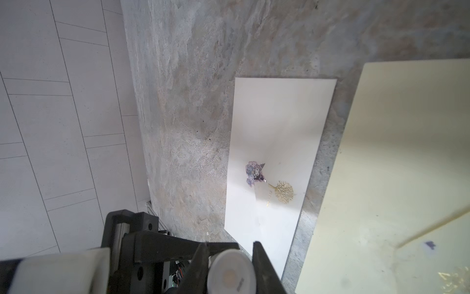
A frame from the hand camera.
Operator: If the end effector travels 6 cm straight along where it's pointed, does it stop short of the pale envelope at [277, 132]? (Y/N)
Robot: Y
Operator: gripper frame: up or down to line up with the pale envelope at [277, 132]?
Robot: Up
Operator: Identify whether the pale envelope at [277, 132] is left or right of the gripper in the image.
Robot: Right
